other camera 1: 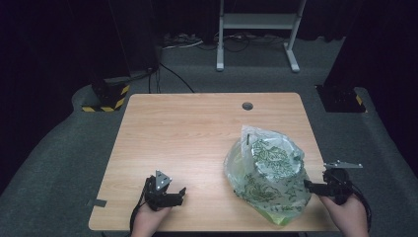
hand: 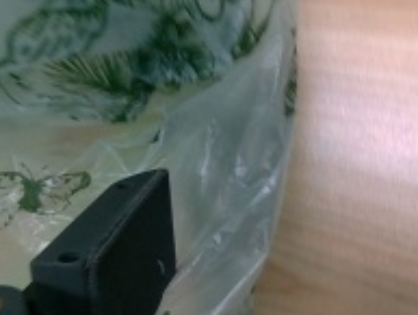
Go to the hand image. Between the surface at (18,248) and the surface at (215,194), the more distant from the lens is the surface at (18,248).
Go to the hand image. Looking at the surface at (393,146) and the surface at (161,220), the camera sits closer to the surface at (161,220).
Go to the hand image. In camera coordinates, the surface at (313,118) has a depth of 6.0 in.
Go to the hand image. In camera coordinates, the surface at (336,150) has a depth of 5.7 in.
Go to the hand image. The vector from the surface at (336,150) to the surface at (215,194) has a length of 1.8 in.
